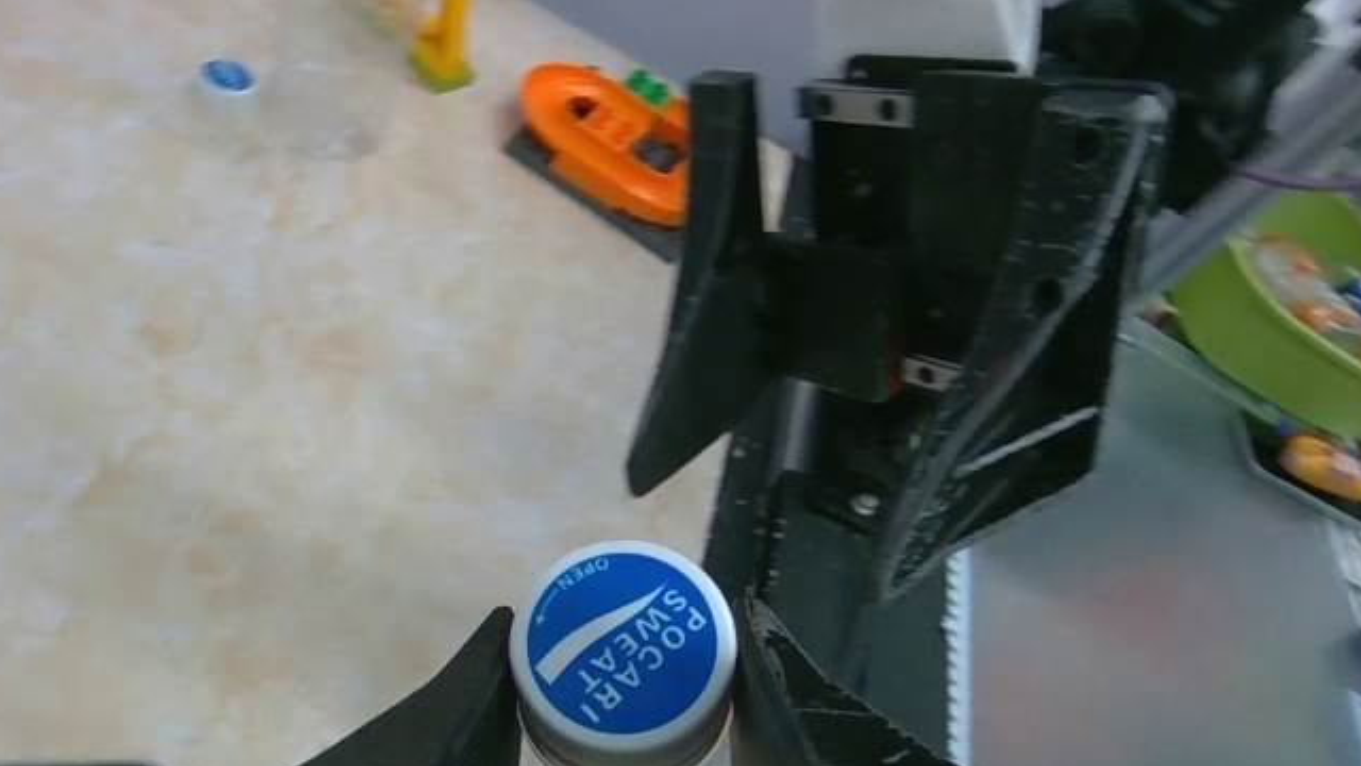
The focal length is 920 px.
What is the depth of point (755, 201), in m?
0.275
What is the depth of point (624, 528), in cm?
46.6
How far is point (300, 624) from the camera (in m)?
0.370
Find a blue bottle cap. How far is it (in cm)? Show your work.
Location: (626, 626)
Edge pixels: (513, 665), (732, 665)
Size in pixels = 732 − 513 = 219 px
True size ≈ 2.8 cm
Distance from the camera = focal length × true size ÷ size in pixels = 920 × 2.8 ÷ 219 = 11.8 cm
